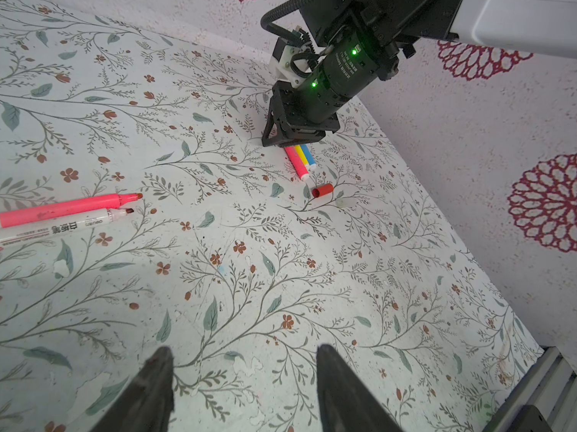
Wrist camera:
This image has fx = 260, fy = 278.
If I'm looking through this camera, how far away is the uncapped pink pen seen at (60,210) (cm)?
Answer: 20.8
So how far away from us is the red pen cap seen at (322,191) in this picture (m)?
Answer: 0.436
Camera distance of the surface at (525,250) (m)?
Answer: 0.606
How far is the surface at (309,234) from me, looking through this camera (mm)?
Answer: 386
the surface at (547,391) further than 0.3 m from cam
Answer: yep
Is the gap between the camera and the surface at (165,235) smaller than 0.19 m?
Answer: nope
